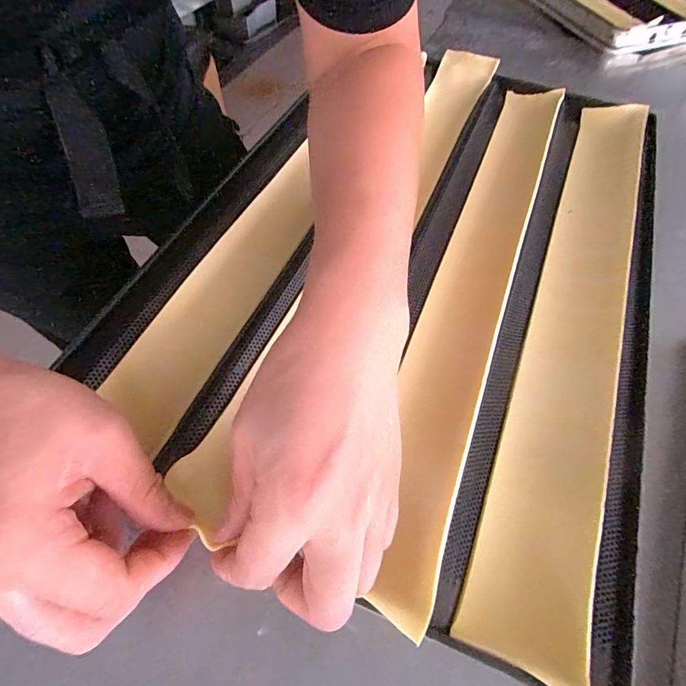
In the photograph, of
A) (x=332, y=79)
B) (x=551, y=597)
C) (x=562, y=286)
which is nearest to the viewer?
(x=551, y=597)

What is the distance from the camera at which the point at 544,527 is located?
24.0 centimetres

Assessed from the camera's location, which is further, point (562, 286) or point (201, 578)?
point (562, 286)

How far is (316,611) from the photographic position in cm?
17.6

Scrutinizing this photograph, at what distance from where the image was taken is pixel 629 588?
0.219 m

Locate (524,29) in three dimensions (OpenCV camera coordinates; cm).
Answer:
(33.4, -57.5, 72.5)

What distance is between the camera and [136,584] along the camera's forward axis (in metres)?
0.180

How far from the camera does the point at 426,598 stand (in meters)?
0.209

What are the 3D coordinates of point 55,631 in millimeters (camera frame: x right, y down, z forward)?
(-124, 125, 173)

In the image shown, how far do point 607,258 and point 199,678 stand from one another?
433 mm

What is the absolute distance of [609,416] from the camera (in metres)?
0.267

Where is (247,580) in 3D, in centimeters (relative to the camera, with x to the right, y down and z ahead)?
(-4.3, 10.7, 17.7)

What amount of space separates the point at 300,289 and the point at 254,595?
0.705 ft

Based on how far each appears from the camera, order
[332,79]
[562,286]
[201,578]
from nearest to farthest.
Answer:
[201,578]
[332,79]
[562,286]

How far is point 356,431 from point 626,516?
0.195 m

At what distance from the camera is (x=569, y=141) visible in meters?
0.475

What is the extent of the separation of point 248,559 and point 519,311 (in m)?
0.276

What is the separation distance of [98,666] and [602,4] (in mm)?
1036

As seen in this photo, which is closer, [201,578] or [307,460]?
[307,460]

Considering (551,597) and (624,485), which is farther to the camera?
(624,485)

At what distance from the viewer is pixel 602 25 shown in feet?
2.076

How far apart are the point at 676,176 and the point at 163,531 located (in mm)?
764

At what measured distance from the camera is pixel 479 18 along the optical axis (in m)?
0.771
